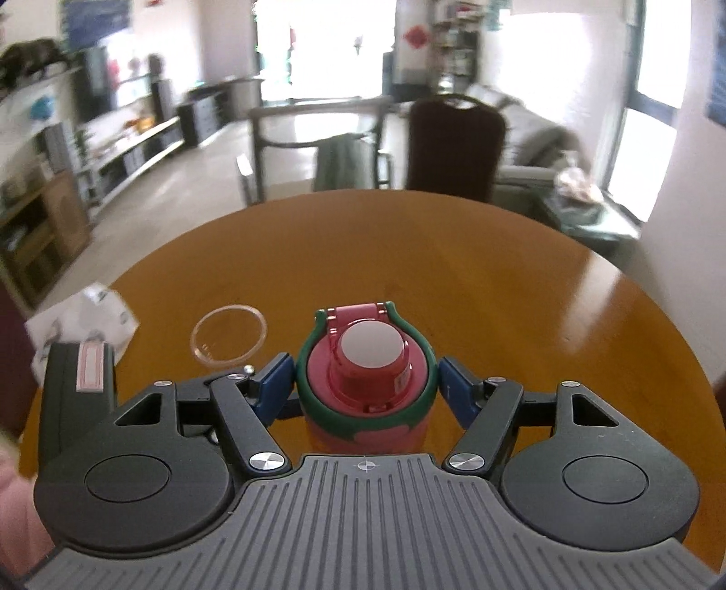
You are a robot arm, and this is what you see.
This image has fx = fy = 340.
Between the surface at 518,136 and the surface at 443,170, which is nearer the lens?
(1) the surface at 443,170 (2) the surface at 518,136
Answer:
(1) the surface at 443,170
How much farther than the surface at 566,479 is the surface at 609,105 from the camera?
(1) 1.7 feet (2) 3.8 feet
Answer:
(2) 3.8 feet
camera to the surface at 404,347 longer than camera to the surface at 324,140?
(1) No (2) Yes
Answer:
(1) No
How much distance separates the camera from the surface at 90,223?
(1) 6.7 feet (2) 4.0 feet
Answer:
(1) 6.7 feet
